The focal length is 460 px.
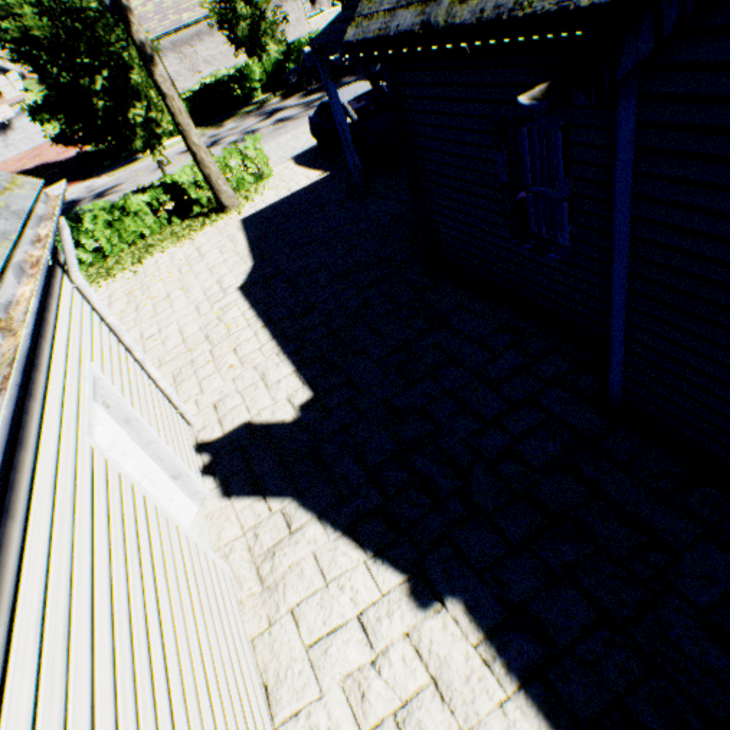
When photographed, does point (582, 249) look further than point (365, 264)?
No

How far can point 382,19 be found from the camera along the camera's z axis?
5429 mm

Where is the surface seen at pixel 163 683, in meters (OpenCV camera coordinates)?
(-1.13, 1.77, 2.62)

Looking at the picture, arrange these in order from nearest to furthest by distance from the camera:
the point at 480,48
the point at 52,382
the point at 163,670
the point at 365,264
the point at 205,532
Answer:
the point at 163,670 < the point at 52,382 < the point at 480,48 < the point at 205,532 < the point at 365,264

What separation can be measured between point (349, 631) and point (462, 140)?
17.7 ft

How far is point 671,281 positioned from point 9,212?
18.1 feet

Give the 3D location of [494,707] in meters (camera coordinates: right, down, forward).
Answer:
(0.91, 2.42, 3.42)

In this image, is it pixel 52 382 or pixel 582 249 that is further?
pixel 582 249

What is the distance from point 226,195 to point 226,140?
422 inches

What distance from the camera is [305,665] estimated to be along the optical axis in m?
3.97

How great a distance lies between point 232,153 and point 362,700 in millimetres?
14434

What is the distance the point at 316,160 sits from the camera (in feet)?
47.9

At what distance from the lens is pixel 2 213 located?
12.7 feet

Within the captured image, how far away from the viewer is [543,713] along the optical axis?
3326 mm

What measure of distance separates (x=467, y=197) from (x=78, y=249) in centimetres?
1313

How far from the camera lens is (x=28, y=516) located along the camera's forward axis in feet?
7.45

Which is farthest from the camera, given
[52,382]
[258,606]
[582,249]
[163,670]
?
[582,249]

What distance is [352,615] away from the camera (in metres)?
4.15

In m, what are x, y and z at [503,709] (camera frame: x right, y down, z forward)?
(0.97, 2.41, 3.40)

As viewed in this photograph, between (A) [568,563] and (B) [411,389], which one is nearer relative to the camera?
(A) [568,563]

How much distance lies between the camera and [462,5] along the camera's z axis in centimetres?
426

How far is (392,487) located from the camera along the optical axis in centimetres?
496

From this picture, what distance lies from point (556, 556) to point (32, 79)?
105ft
